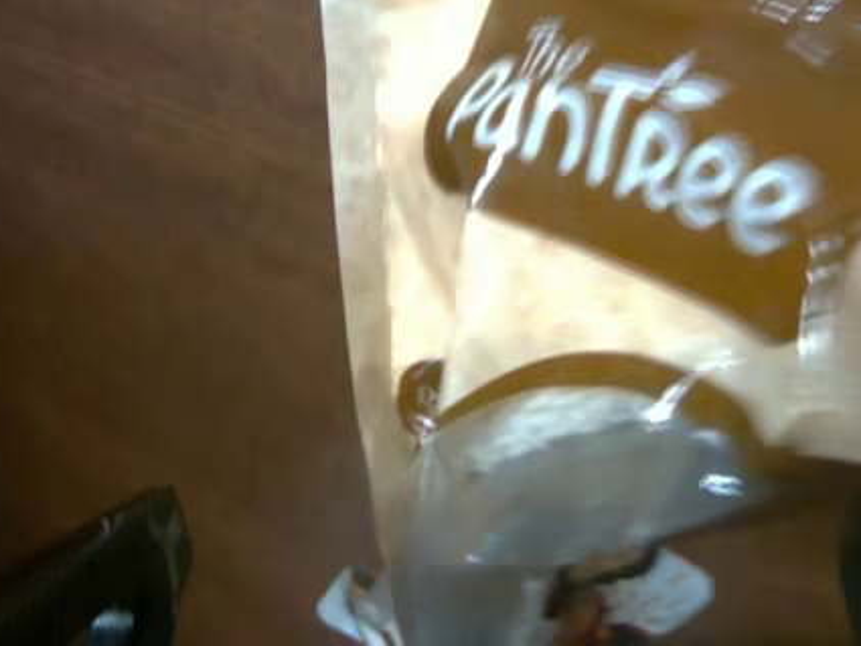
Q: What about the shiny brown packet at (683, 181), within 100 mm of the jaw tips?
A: Yes.
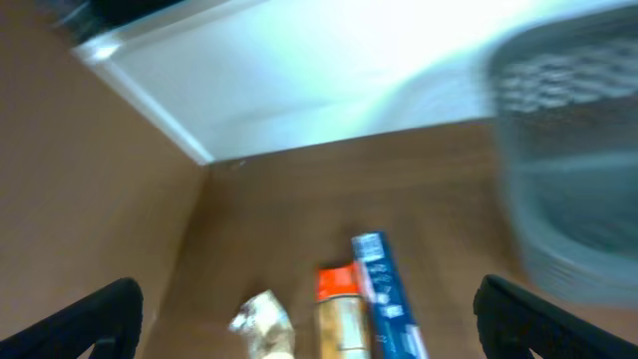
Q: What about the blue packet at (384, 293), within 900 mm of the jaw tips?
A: Yes.
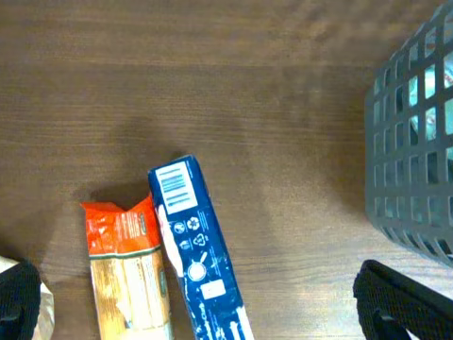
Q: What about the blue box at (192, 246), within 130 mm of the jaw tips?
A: No.
